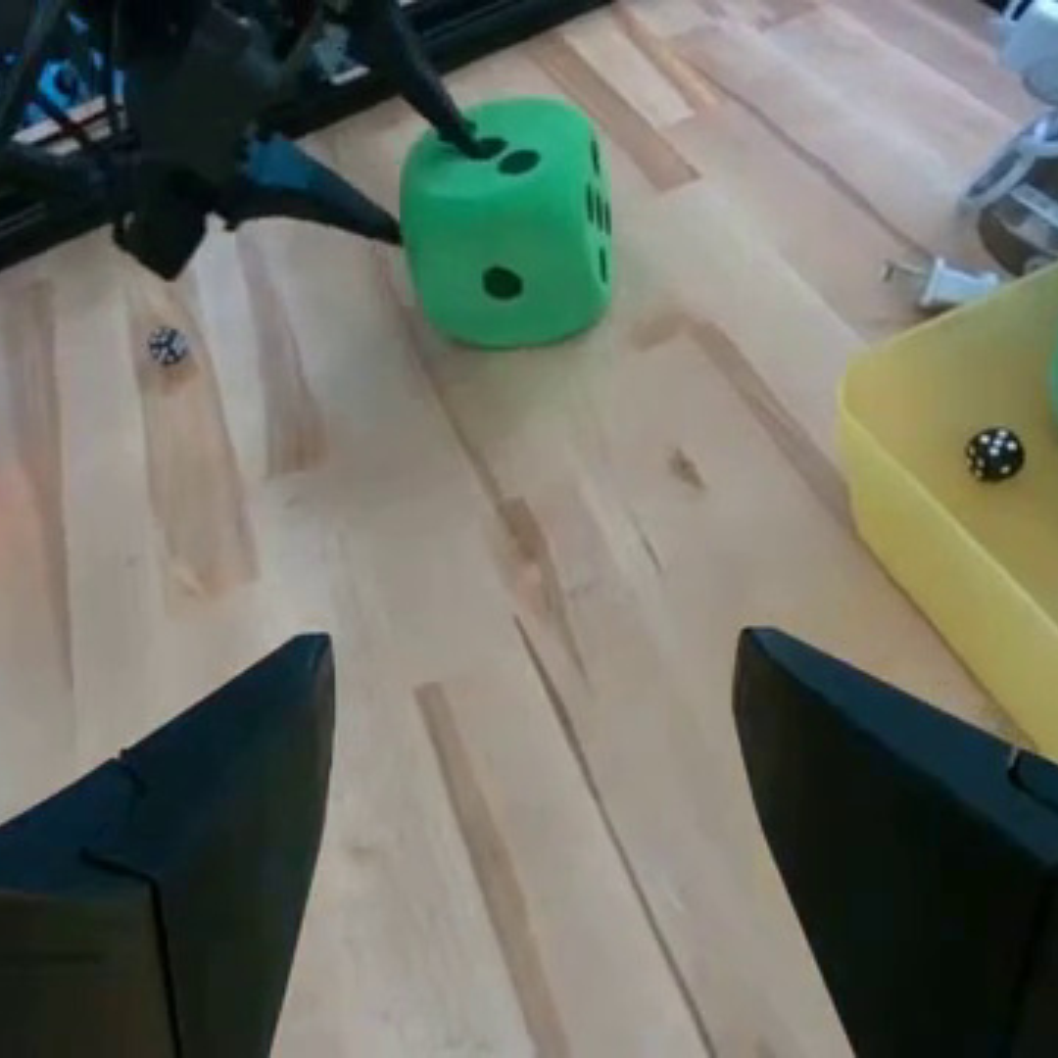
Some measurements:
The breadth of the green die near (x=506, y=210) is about 8.6 cm.
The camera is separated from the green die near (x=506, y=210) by 37.9 cm.
